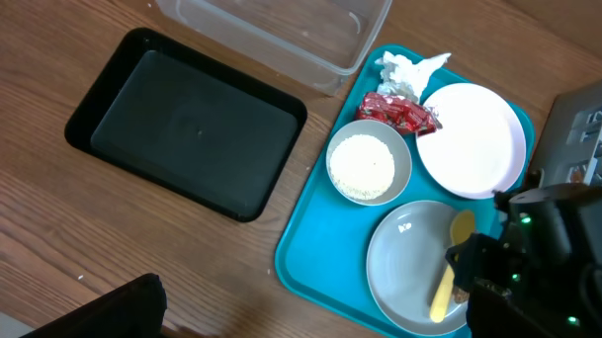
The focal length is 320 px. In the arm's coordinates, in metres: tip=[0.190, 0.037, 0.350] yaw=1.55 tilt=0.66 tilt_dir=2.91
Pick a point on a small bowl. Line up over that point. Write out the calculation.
Small bowl: pixel (370, 127)
Where the gripper would land: (272, 250)
Error right in the image ≈ 0.130 m
Error up in the image ≈ 0.174 m
Image right, in the arm's axes = (cos(yaw), sin(yaw)) = (cos(1.55), sin(1.55)) = (0.021, 1.000)
Image up, in the arm's axes = (-sin(yaw), cos(yaw)) = (-1.000, 0.021)
Move = error right × image right + error up × image up = 0.130 × (0.021, 1.000) + 0.174 × (-1.000, 0.021) = (-0.171, 0.134) m
Goal = tip + move = (0.190, 0.037) + (-0.171, 0.134) = (0.019, 0.171) m
Length of the move = √((-0.171)² + 0.134²) = 0.217 m
Lined up before moving (within 0.02 m)? 0.217 ≥ 0.02, so no
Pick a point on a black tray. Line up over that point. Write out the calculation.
Black tray: pixel (176, 118)
Where the gripper would land: (272, 250)
Error right in the image ≈ -0.144 m
Error up in the image ≈ 0.183 m
Image right, in the arm's axes = (cos(yaw), sin(yaw)) = (cos(1.55), sin(1.55)) = (0.021, 1.000)
Image up, in the arm's axes = (-sin(yaw), cos(yaw)) = (-1.000, 0.021)
Move = error right × image right + error up × image up = -0.144 × (0.021, 1.000) + 0.183 × (-1.000, 0.021) = (-0.186, -0.140) m
Goal = tip + move = (0.190, 0.037) + (-0.186, -0.140) = (0.004, -0.103) m
Length of the move = √((-0.186)² + (-0.140)²) = 0.233 m
Lined up before moving (within 0.02 m)? 0.233 ≥ 0.02, so no
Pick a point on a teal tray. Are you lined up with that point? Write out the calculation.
Teal tray: pixel (323, 243)
Where the gripper would land: (272, 250)
Error right in the image ≈ 0.072 m
Error up in the image ≈ 0.010 m
Image right, in the arm's axes = (cos(yaw), sin(yaw)) = (cos(1.55), sin(1.55)) = (0.021, 1.000)
Image up, in the arm's axes = (-sin(yaw), cos(yaw)) = (-1.000, 0.021)
Move = error right × image right + error up × image up = 0.072 × (0.021, 1.000) + 0.010 × (-1.000, 0.021) = (-0.008, 0.072) m
Goal = tip + move = (0.190, 0.037) + (-0.008, 0.072) = (0.182, 0.109) m
Length of the move = √((-0.008)² + 0.072²) = 0.072 m
Lined up (within 0.02 m)? 0.072 ≥ 0.02, so no
